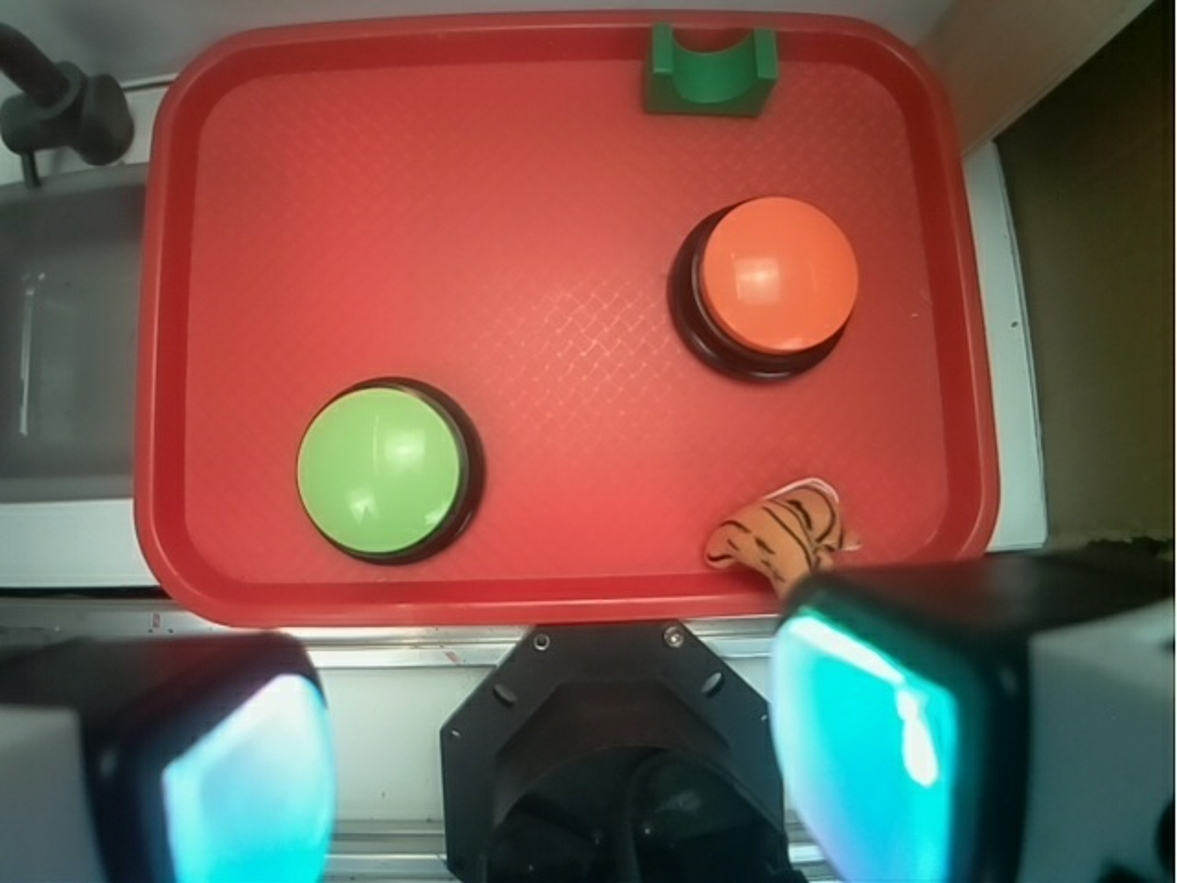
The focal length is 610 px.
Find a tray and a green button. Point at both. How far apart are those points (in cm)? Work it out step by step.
Tray: pixel (534, 241), depth ≈ 29.7 cm
Green button: pixel (379, 471), depth ≈ 25.4 cm
Gap in the image plane ≈ 12.8 cm
Depth gap = 29.7 - 25.4 = 4.3 cm
Distance = √(gap in the image plane² + depth gap²) = √(12.8² + 4.3²) = 13.5 cm
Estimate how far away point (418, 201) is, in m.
0.30
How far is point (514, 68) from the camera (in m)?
0.30
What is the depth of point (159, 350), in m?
0.28
